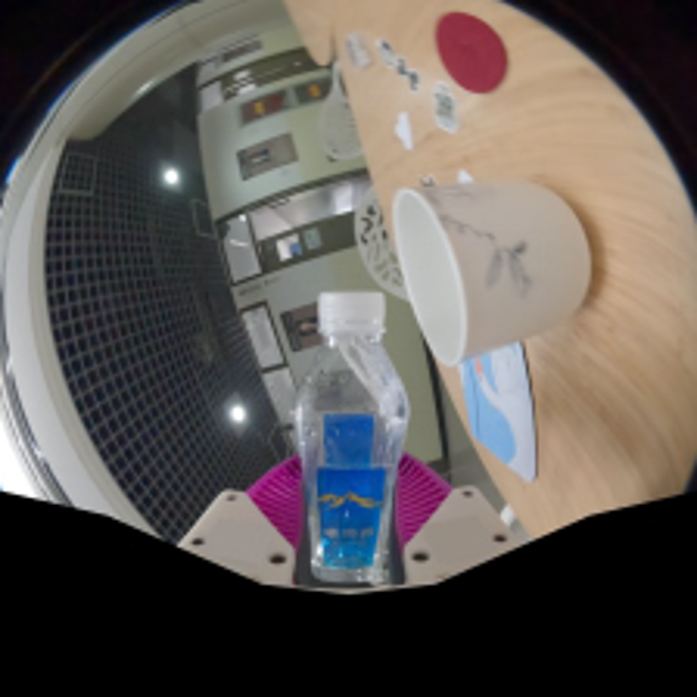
Distance of the spot at <331, 166> from the lens?
3.30 meters
Distance of the spot at <256, 278> from the lens?
3.68 meters
Distance of the spot at <210, 203> from the lens?
3.34 meters
Distance of the spot at <278, 200> from the lens?
3.50 meters
